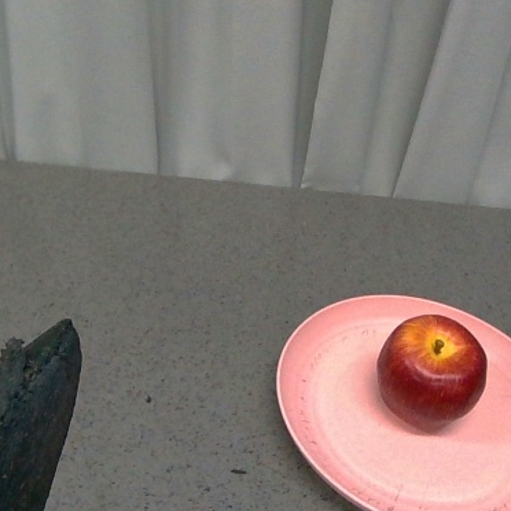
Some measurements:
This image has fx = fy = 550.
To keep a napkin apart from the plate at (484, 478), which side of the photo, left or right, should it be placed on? Left
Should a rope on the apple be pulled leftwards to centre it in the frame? Yes
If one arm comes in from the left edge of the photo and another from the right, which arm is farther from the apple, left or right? Left
